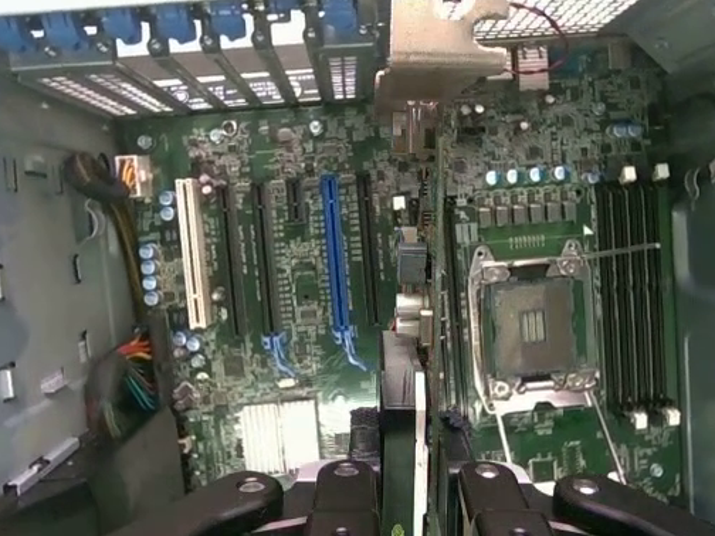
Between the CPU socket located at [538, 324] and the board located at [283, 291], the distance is 155 millimeters.
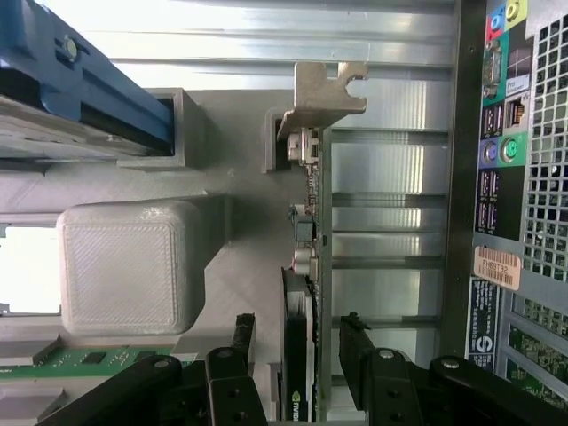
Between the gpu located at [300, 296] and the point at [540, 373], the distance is 138 millimeters.
